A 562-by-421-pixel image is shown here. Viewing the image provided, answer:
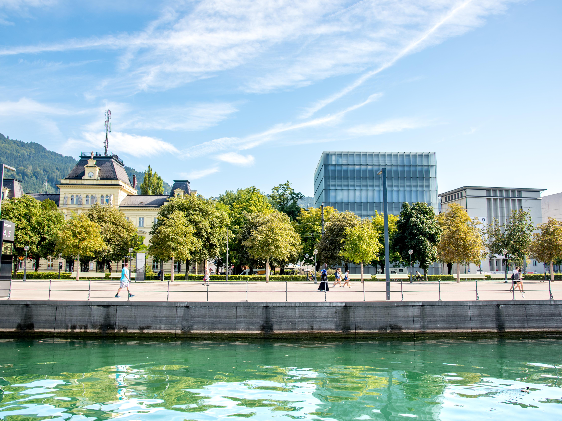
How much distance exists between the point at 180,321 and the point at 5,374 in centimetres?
700

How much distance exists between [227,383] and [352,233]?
3438cm

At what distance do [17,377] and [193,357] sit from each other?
17.8ft

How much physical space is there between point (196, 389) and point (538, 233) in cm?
5504

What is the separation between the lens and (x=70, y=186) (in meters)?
74.0

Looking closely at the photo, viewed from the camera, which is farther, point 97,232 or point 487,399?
point 97,232

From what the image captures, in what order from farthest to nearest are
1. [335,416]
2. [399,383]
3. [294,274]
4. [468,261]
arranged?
1. [294,274]
2. [468,261]
3. [399,383]
4. [335,416]

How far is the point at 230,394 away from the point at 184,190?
71195 millimetres

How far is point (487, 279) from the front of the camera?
50392 millimetres

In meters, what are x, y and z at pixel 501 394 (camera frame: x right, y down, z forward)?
(5.82, 4.85, 10.35)

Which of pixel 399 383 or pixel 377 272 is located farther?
pixel 377 272

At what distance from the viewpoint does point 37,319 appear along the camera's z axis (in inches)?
696

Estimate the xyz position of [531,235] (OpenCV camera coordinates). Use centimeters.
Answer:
(3951, 393, 6192)

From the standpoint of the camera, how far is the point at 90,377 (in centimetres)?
1178

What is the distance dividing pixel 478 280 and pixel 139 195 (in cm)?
6003

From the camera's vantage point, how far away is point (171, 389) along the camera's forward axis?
1067cm

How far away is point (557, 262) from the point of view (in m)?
70.0

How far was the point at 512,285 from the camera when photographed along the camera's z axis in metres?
20.6

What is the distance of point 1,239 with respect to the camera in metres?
20.1

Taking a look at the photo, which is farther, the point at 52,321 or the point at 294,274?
the point at 294,274

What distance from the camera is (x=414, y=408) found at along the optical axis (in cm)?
939

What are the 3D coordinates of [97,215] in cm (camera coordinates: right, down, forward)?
(-2619, 74, 5586)

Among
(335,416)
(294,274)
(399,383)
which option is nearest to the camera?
(335,416)
